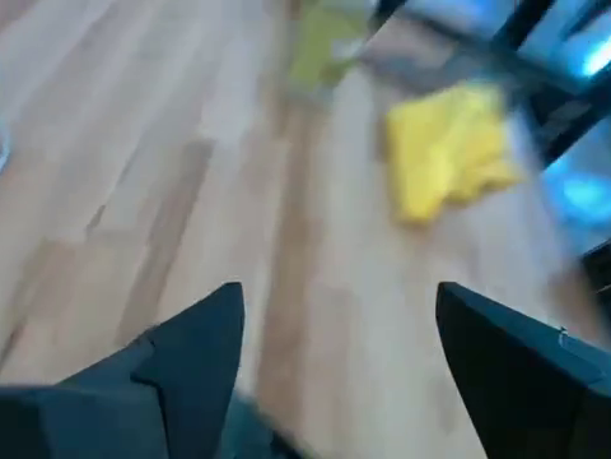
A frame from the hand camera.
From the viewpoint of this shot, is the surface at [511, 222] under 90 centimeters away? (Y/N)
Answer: Y
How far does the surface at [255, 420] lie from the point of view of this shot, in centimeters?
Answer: 24.6 centimeters
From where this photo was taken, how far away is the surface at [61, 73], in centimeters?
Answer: 37.5 centimeters
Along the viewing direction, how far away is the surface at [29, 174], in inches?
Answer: 11.9 inches
